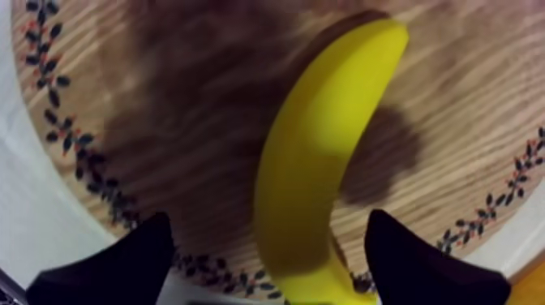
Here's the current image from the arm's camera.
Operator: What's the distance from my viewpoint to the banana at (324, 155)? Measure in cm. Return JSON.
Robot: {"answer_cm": 10}
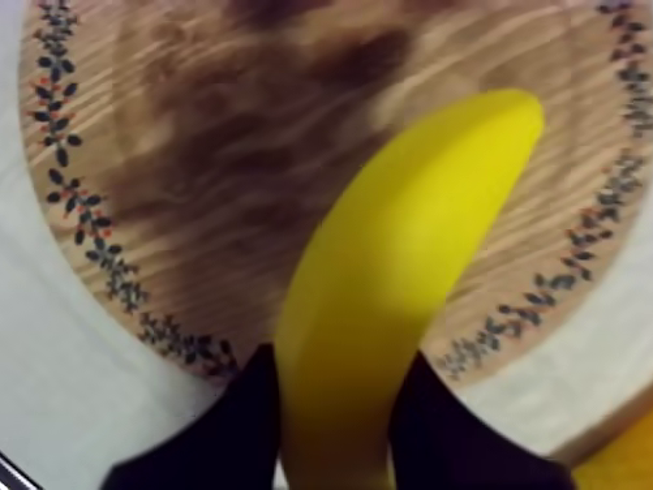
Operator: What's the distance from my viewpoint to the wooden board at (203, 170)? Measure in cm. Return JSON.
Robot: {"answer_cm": 21}
